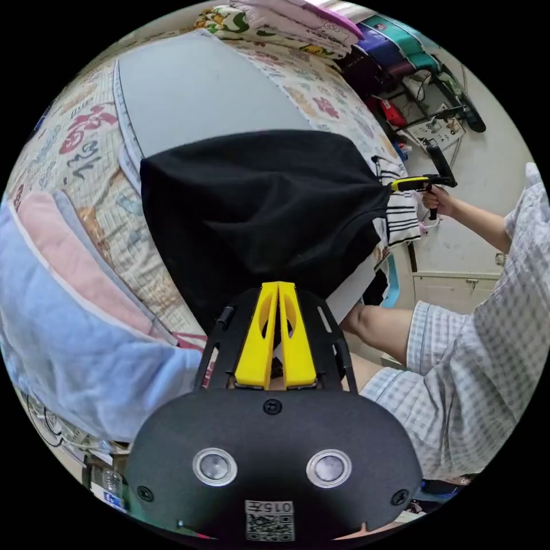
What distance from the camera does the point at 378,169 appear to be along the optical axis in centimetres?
52.3

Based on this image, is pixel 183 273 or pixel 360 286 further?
pixel 360 286

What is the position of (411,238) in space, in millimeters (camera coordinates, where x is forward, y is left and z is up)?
(661, -729, 227)

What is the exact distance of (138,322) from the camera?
0.184m

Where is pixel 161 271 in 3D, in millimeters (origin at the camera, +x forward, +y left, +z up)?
(269, 225, 17)

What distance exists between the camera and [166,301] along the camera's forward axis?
0.278 m

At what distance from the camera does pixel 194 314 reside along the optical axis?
292 millimetres

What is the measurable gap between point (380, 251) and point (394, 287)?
91.9cm

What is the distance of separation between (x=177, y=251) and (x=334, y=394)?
316 millimetres

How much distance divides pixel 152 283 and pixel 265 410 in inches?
12.77

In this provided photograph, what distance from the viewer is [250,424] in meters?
0.040

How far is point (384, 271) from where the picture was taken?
120.3 centimetres

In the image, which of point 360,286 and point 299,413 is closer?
point 299,413

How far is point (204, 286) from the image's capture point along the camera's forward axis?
0.968 ft

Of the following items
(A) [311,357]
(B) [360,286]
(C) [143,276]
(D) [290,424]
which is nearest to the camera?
(D) [290,424]

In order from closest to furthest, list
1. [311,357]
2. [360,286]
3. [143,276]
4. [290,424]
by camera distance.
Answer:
[290,424]
[311,357]
[143,276]
[360,286]

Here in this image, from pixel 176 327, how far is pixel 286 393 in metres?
0.324

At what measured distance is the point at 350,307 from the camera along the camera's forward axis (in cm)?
51.0

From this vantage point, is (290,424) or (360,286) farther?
(360,286)

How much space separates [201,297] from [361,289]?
1.677 feet

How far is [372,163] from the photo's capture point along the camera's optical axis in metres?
0.525

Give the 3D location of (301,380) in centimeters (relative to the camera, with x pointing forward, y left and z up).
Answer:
(6.1, -1.1, -4.3)
